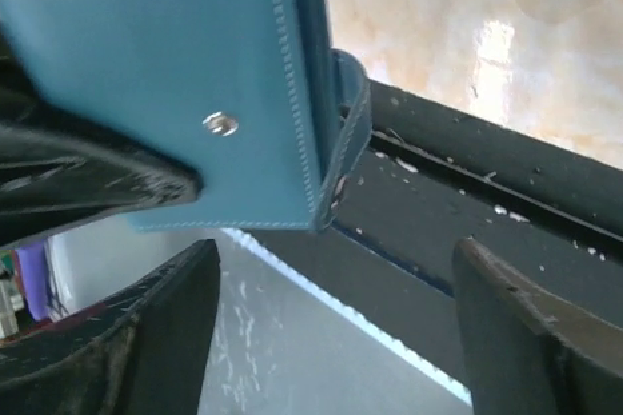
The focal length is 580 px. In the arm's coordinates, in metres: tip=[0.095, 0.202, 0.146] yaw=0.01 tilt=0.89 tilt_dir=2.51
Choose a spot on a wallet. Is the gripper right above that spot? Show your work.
Wallet: at (164, 14)
Going straight down, the gripper lands at: (573, 130)
Offset right in the image ≈ -0.033 m
Offset up in the image ≈ 0.058 m
Image right, in the arm's axes = (cos(yaw), sin(yaw)) = (cos(0.01), sin(0.01)) = (1.000, 0.010)
Image up, in the arm's axes = (-sin(yaw), cos(yaw)) = (-0.010, 1.000)
Move = offset right × image right + offset up × image up = -0.033 × (1.000, 0.010) + 0.058 × (-0.010, 1.000) = (-0.034, 0.058) m
New position = tip + move = (0.095, 0.202) + (-0.034, 0.058) = (0.061, 0.260) m
Length of the move = √((-0.034)² + 0.058²) = 0.067 m
Lined up (within 0.02 m)? 0.067 ≥ 0.02, so no
